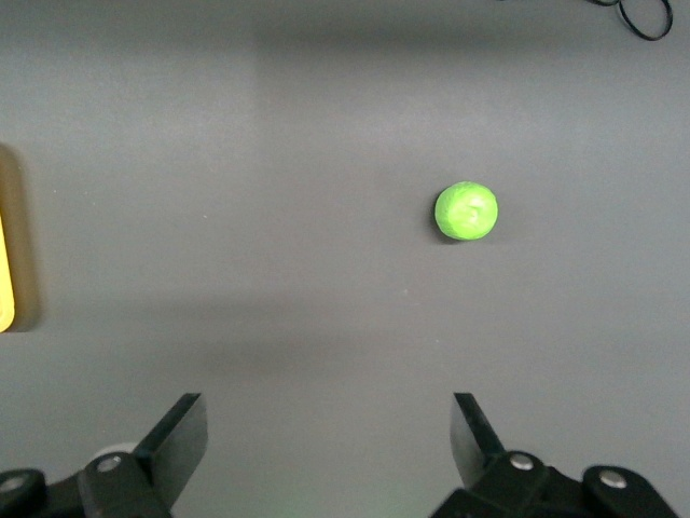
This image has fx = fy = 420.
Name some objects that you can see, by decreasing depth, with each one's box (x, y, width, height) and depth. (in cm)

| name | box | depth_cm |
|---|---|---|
| yellow plastic object | [0, 219, 15, 113] | 56.3 |
| green ball | [434, 181, 64, 60] | 48.7 |

